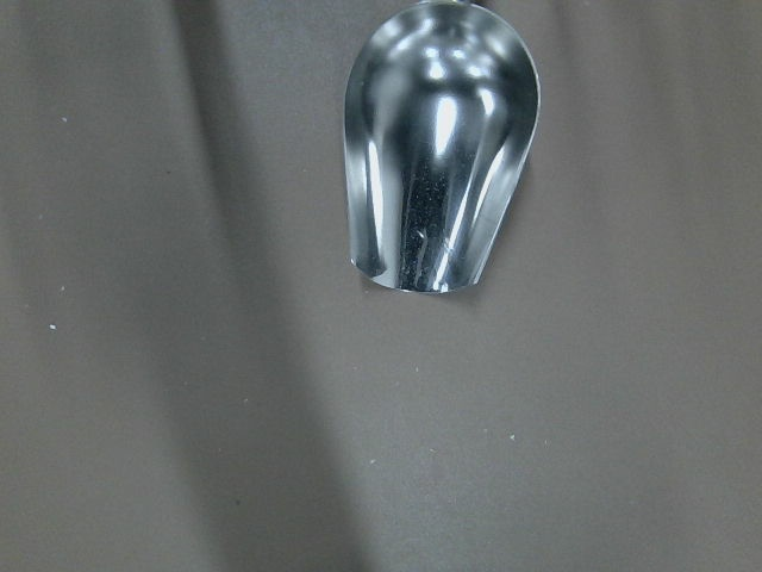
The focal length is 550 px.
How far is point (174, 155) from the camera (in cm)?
30.9
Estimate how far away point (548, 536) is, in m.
0.32
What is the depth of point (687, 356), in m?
0.32
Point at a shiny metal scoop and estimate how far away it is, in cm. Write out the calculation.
Position in the image: (443, 101)
Opposite edges: (345, 147), (529, 147)
Apparent span = 529 - 345 = 184 px
Actual span: about 9.3 cm
Depth = focal length * actual span / apparent span = 550 * 9.3 / 184 = 27.8 cm
